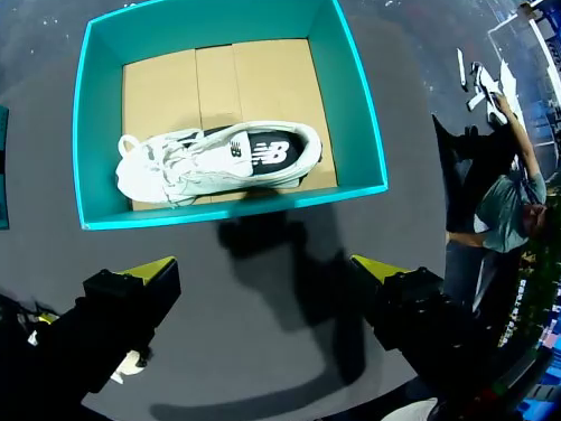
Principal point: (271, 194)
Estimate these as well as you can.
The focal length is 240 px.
Output the position of the teal shoebox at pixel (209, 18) relative to the camera: x, y, z in centimetres, axes x forward, y right, z down. -> (30.3, -8.4, -24.5)
Express the location of the white tongue relative to the camera as a 3D vector in centimetres, with the axes being x forward, y right, z down. -> (27.2, -3.9, -2.1)
Report x, y, z in centimetres for the shoe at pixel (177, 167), relative to the camera, with axes x forward, y right, z down. -> (27.8, -10.6, -1.1)
